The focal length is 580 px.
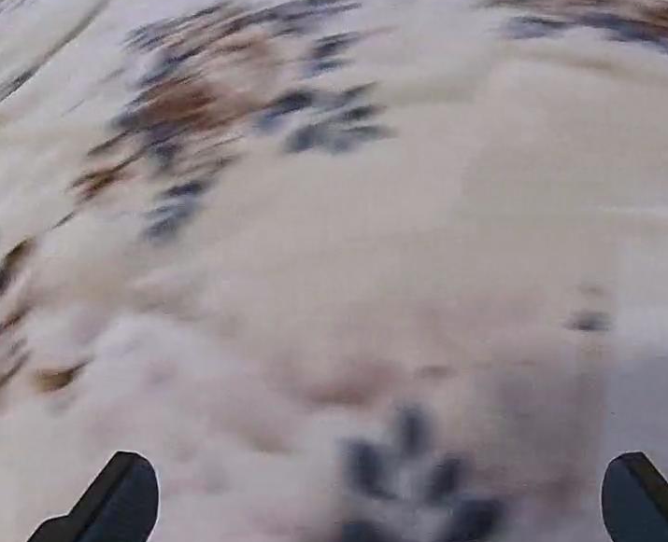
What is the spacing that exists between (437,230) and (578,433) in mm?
111

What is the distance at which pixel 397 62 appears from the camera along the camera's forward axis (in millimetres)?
325

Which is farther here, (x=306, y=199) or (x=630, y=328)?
(x=306, y=199)

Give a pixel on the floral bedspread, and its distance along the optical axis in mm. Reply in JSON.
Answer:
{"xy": [279, 79], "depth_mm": 338}

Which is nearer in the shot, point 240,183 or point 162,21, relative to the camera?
point 240,183

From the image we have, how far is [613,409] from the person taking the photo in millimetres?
195

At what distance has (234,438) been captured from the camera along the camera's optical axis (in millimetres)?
226

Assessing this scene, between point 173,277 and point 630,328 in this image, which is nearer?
point 630,328

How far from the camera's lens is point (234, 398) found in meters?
0.236

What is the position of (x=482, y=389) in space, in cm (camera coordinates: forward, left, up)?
(21.3, -5.7, -4.6)

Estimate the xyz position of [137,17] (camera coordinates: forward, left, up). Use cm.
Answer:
(43.2, 16.9, 21.6)

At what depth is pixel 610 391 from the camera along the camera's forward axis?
199 mm

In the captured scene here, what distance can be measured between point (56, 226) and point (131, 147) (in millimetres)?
67

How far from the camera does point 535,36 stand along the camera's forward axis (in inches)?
12.43

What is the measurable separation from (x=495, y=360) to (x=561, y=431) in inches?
1.54

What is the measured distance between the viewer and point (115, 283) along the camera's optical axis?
0.937ft

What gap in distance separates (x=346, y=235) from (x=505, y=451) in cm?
12.3

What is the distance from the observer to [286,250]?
0.271 meters
